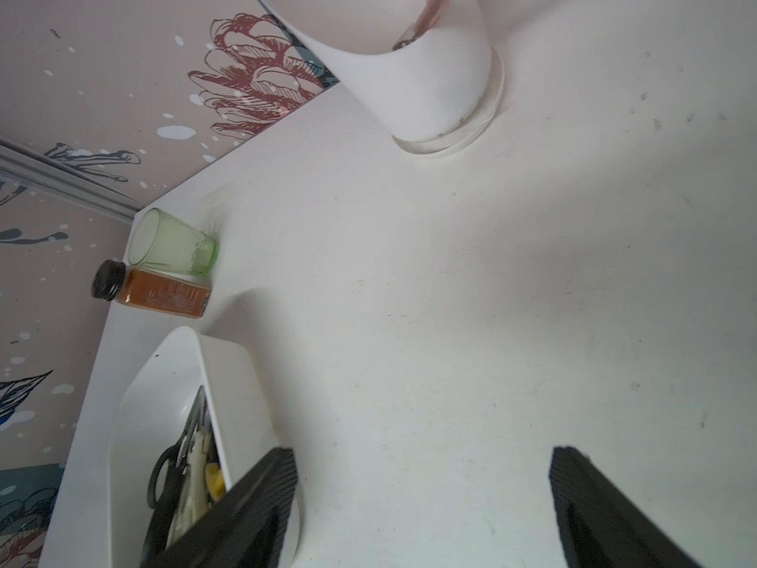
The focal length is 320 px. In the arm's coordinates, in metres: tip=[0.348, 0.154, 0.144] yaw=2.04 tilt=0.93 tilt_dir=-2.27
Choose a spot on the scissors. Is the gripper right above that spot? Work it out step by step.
Scissors: pixel (173, 458)
Going straight down, the gripper lands at: (514, 438)
Error right in the image ≈ -0.341 m
Error up in the image ≈ -0.030 m
Image right, in the arm's axes = (cos(yaw), sin(yaw)) = (cos(2.04), sin(2.04)) = (-0.452, 0.892)
Image up, in the arm's axes = (-sin(yaw), cos(yaw)) = (-0.892, -0.452)
Move = error right · image right + error up · image up = -0.341 · (-0.452, 0.892) + (-0.030) · (-0.892, -0.452) = (0.181, -0.291) m
Goal = tip + move = (0.348, 0.154) + (0.181, -0.291) = (0.529, -0.137) m
Length of the move = √(0.181² + (-0.291)²) = 0.343 m
Lined up (within 0.02 m)? 0.343 ≥ 0.02, so no
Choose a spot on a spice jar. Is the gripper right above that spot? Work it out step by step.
Spice jar: pixel (139, 288)
Going straight down, the gripper lands at: (514, 438)
Error right in the image ≈ -0.406 m
Error up in the image ≈ 0.137 m
Image right, in the arm's axes = (cos(yaw), sin(yaw)) = (cos(2.04), sin(2.04)) = (-0.452, 0.892)
Image up, in the arm's axes = (-sin(yaw), cos(yaw)) = (-0.892, -0.452)
Move = error right · image right + error up · image up = -0.406 · (-0.452, 0.892) + 0.137 · (-0.892, -0.452) = (0.061, -0.424) m
Goal = tip + move = (0.348, 0.154) + (0.061, -0.424) = (0.409, -0.270) m
Length of the move = √(0.061² + (-0.424)²) = 0.428 m
Lined up (within 0.02 m)? 0.428 ≥ 0.02, so no
